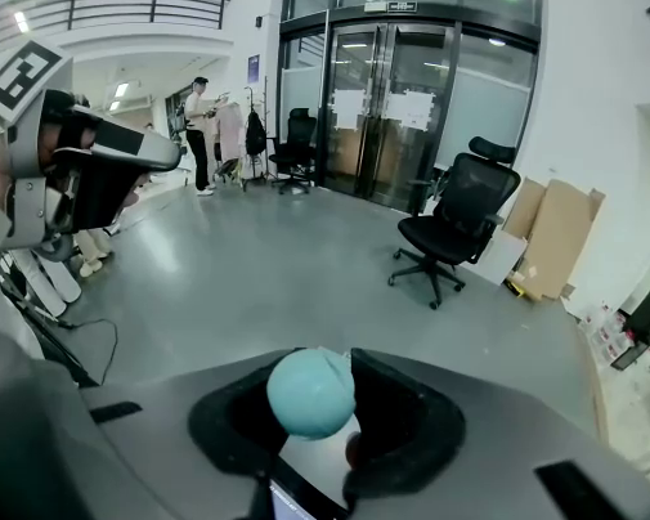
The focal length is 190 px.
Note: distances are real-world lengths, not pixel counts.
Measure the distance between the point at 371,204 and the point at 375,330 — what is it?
2021 mm

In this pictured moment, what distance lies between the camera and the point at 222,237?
6.002 ft

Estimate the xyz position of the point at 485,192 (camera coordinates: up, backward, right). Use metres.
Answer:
(0.474, -1.079, 1.138)

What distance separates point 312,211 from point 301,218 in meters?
0.217

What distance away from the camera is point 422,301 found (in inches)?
53.58

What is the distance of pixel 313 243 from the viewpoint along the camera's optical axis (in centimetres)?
183.4

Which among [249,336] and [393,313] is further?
[393,313]

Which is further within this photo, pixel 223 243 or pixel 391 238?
pixel 391 238

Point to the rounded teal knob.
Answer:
[309,397]

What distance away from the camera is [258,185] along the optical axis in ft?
9.677

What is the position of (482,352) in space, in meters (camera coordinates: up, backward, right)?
(-0.642, -1.026, 1.054)

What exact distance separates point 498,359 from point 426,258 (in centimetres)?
93.3

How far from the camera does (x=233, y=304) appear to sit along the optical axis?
1.245 metres

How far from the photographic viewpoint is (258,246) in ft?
5.757

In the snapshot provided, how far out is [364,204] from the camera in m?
2.686

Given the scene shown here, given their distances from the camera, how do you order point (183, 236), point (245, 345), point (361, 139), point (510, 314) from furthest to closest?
point (361, 139) > point (183, 236) > point (510, 314) > point (245, 345)

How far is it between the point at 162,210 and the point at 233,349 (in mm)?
2435

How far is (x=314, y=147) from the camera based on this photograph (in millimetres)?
2629
